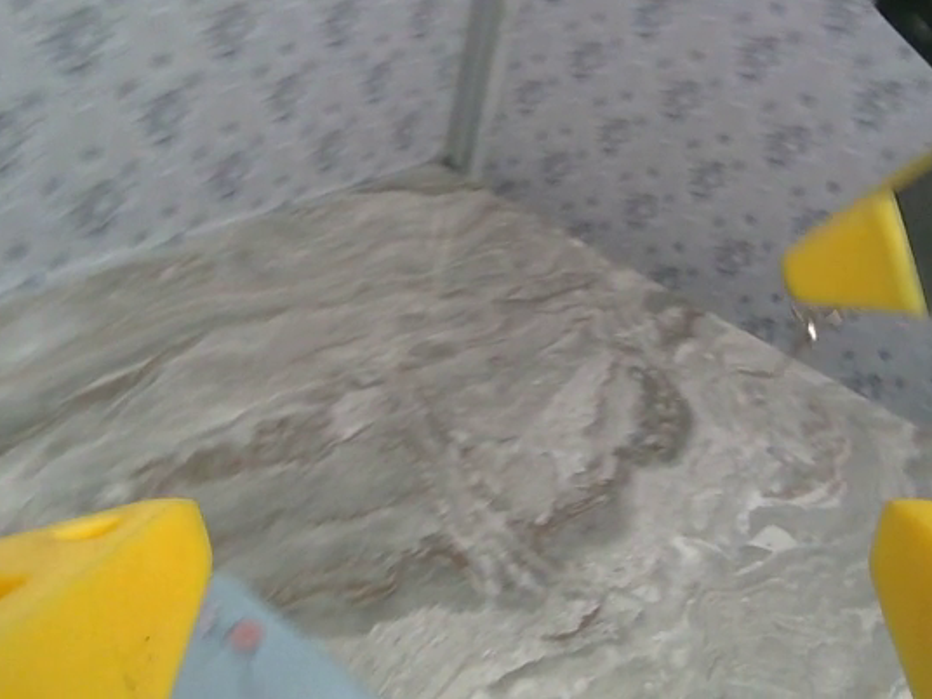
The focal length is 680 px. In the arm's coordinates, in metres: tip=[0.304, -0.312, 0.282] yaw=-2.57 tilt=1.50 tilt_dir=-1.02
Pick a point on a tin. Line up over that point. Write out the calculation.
Tin: pixel (251, 647)
Going straight down, the gripper lands: below the picture
Gap right in the picture ~ -0.055 m
Gap up in the picture ~ 0.084 m
Picture right, in the arm's axes = (cos(yaw), sin(yaw)) = (cos(-2.57), sin(-2.57)) = (-0.841, -0.541)
Picture up, in the arm's axes = (-sin(yaw), cos(yaw)) = (0.541, -0.841)
Move = gap right * picture right + gap up * picture up = -0.055 * (-0.841, -0.541) + 0.084 * (0.541, -0.841) = (0.092, -0.041) m
New position = tip + move = (0.304, -0.312) + (0.092, -0.041) = (0.396, -0.353) m
Distance to move = sqrt(0.092**2 + (-0.041)**2) = 0.101 m
Lined up before the move (within 0.02 m)? 0.101 >= 0.02, so no
